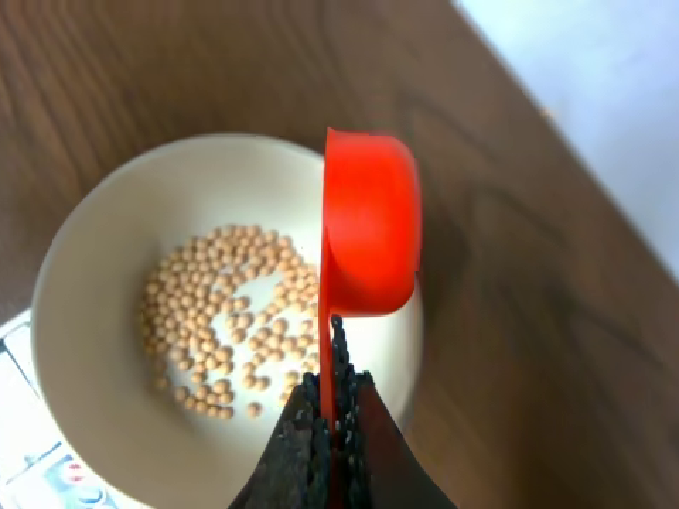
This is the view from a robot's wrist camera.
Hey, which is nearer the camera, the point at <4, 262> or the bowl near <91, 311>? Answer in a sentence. It's the bowl near <91, 311>.
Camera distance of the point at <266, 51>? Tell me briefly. Roughly 34.4 cm.
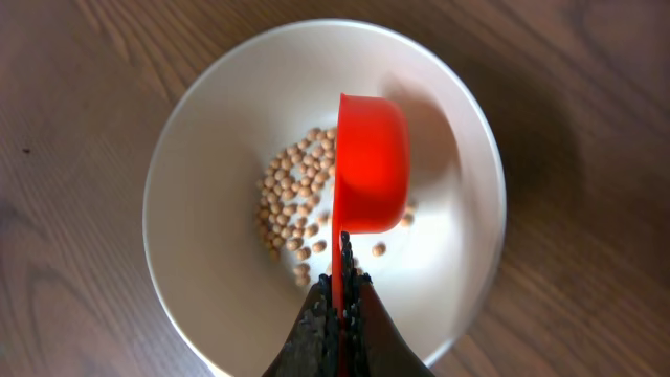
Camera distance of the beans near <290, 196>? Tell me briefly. Roughly 21.1 cm.
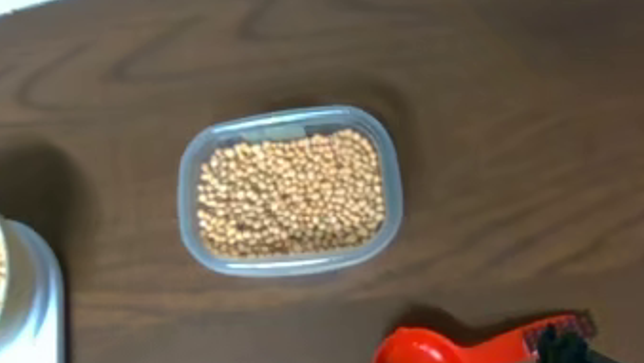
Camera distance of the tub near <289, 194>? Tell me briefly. Roughly 47.7 cm.
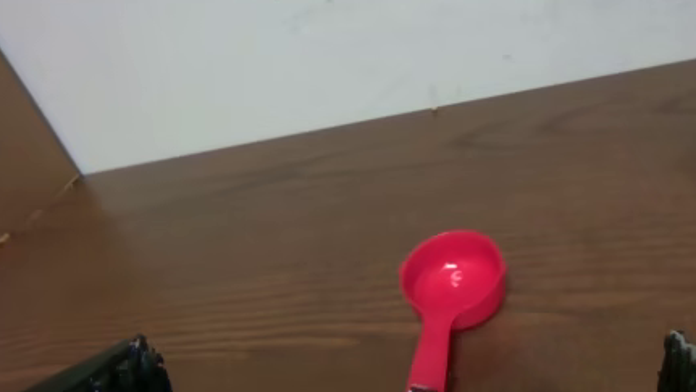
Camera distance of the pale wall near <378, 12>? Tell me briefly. Roughly 55.9 cm.
